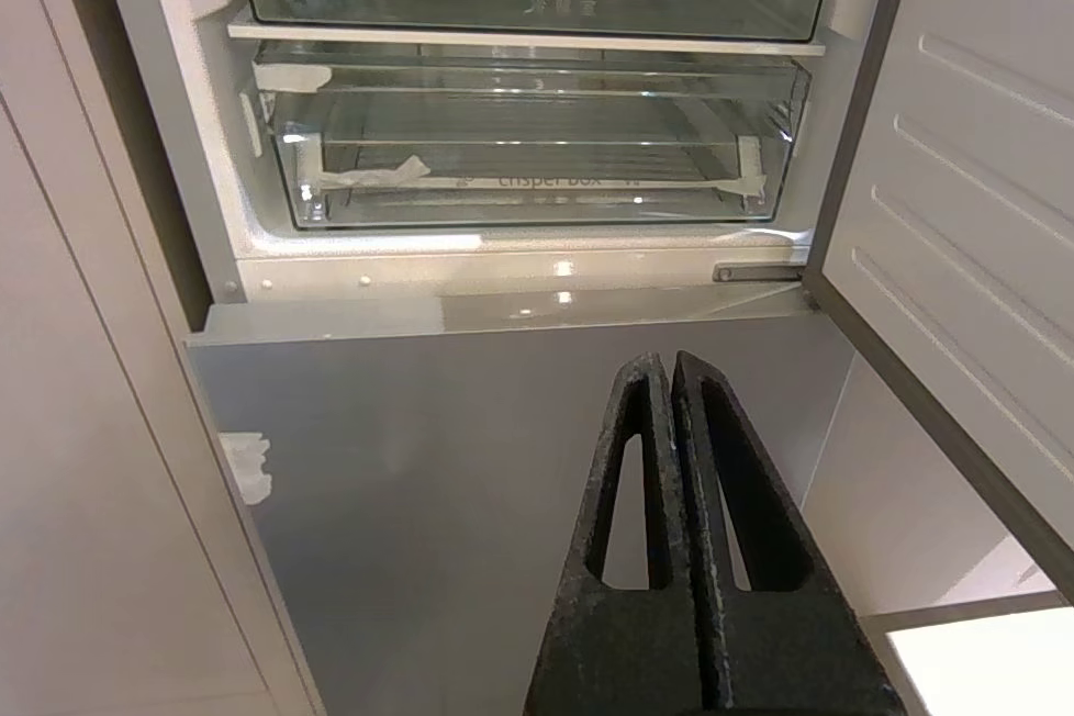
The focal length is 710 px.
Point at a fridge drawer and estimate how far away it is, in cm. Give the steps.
Pixel: (433, 135)
Opposite edges: (269, 134), (792, 147)
Size in the image = √((792 - 269)² + (147 - 134)²) = 523 px
True size ≈ 44.7 cm
Depth = focal length · true size / size in the image = 710 · 44.7 / 523 = 60.7 cm
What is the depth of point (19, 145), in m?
0.520
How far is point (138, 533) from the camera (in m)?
0.784
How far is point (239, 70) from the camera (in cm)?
51.8
